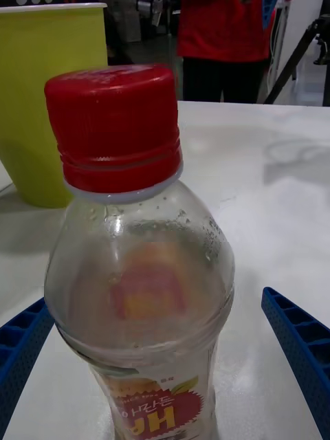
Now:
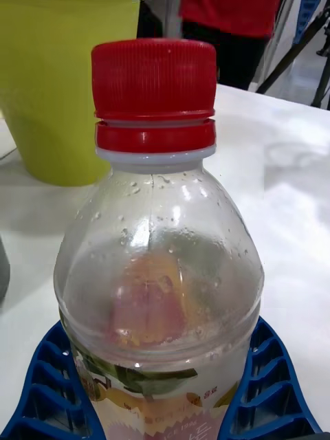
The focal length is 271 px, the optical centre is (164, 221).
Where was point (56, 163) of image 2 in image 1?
[45, 184]
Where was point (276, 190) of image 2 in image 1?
[280, 185]
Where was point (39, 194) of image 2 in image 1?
[33, 217]
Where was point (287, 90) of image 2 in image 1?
hidden
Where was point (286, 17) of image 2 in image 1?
[281, 43]
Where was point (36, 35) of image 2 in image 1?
[2, 57]
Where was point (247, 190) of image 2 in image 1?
[247, 188]
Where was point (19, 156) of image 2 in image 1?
[19, 187]
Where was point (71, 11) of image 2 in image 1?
[30, 28]
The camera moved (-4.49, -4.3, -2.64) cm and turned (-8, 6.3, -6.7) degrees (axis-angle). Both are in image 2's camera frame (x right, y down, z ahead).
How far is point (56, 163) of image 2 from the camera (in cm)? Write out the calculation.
Same point in image 1: (45, 184)
Lens distortion: small
Without the rotation = (45, 184) rotated by (8, -6.3, 6.7) degrees = (11, 124)
Shift in x = 11 - 56 = -45 px
Pixels from centre = 11 - 164 = -153 px
Depth = (focal length · move right - pixels from centre · move ahead) / shift = (271 · (-4.49) - (-153) · (-2.64)) / (-45) = (-1216.79 - 403.92) / (-45) = -1620.71 / (-45) = 36.0 cm
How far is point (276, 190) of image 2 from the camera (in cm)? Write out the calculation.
Same point in image 1: (280, 185)
Lens distortion: small
Without the rotation = (280, 185) rotated by (8, -6.3, 6.7) degrees = (254, 160)
Shift in y = 160 - 190 = -30 px
Pixels from centre = 160 - 221 = -61 px
Depth = (focal length · move down - pixels from centre · move ahead) / shift = (271 · (-4.3) - (-61) · (-2.64)) / (-30) = (-1165.3 - 161.04) / (-30) = -1326.34 / (-30) = 44.2 cm
